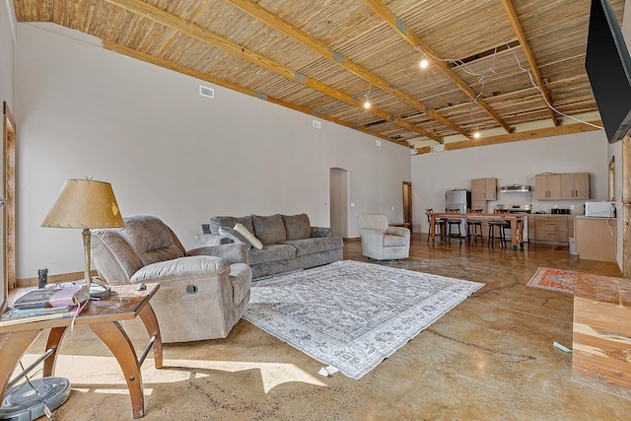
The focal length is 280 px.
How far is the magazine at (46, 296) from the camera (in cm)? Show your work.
Edge pixels: (13, 302), (89, 295)
True span ≈ 36.2 cm
Span in the image = sqrt((89 - 13)^2 + (302 - 295)^2) = 76 px
Distance from the camera = focal length * true span / span in the image = 280 * 36.2 / 76 = 133.4 cm
